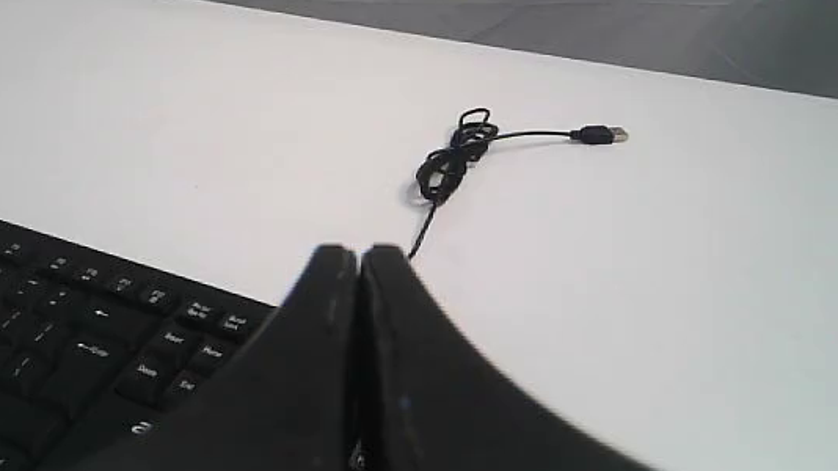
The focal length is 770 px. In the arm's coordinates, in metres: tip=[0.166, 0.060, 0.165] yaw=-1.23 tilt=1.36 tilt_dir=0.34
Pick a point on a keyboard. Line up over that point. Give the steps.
Keyboard: pixel (11, 350)
Spot straight below the gripper: below the image
Gap right in the image ≈ -0.141 m
Gap up in the image ≈ 0.149 m
Image right, in the arm's axes = (cos(yaw), sin(yaw)) = (cos(-1.23), sin(-1.23)) = (0.334, -0.942)
Image up, in the arm's axes = (-sin(yaw), cos(yaw)) = (0.942, 0.334)
Move = gap right × image right + gap up × image up = -0.141 × (0.334, -0.942) + 0.149 × (0.942, 0.334) = (0.093, 0.183) m
Goal = tip + move = (0.166, 0.060) + (0.093, 0.183) = (0.259, 0.243) m
Distance to move = √(0.093² + 0.183²) = 0.205 m
Lined up before the move (within 0.02 m)? 0.205 ≥ 0.02, so no
